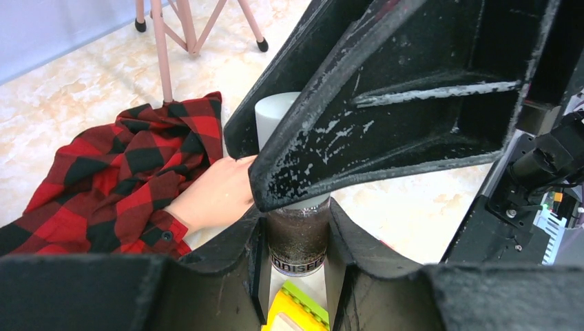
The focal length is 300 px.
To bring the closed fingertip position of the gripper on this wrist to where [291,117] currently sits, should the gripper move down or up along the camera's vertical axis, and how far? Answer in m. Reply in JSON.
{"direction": "up", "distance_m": 0.032}

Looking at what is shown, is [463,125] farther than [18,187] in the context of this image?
No

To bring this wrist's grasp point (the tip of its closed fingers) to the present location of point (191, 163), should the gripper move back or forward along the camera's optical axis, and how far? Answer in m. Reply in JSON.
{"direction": "forward", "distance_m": 0.248}

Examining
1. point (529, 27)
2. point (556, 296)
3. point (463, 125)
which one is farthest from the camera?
point (463, 125)

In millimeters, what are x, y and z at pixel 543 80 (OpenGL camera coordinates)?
(75, 26, -89)

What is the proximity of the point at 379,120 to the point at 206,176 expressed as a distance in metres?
0.325

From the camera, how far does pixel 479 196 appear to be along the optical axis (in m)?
0.480

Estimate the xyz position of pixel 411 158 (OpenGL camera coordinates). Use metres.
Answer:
(0.035, 0.002, -0.092)

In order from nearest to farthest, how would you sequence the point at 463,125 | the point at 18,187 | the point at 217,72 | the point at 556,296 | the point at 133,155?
1. the point at 556,296
2. the point at 463,125
3. the point at 133,155
4. the point at 18,187
5. the point at 217,72

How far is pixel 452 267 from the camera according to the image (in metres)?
0.033

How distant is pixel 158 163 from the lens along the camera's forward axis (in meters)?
0.365

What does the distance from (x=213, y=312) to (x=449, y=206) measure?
48.8cm

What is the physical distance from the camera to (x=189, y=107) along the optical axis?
0.454 m

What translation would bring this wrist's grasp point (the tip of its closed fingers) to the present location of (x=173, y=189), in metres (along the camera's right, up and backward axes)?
(-0.143, -0.008, -0.195)

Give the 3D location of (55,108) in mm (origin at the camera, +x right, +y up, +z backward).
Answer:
(-389, 92, -473)

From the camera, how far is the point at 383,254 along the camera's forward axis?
0.078 meters

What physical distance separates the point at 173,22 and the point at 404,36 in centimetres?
65.2

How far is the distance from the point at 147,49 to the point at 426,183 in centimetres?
56.0

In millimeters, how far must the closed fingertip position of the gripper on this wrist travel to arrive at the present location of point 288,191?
67

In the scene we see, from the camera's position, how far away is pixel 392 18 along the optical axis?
68 millimetres

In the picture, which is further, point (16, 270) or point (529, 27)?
point (529, 27)

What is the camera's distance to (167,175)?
343 mm

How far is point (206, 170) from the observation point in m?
0.385

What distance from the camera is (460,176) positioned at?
1.633 feet

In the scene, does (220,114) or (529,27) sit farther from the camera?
(220,114)

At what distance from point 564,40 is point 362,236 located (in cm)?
8.0

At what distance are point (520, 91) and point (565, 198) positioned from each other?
584mm
